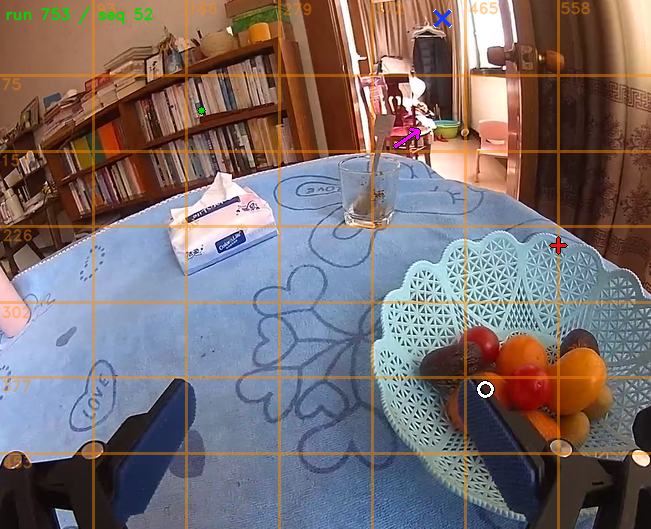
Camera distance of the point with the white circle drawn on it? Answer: Roughly 9.2 cm.
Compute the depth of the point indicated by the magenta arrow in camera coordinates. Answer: About 279.7 cm.
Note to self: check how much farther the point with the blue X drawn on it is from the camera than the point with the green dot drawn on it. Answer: Roughly 233.5 cm farther from the camera.
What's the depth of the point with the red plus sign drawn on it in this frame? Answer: The depth is 21.5 cm.
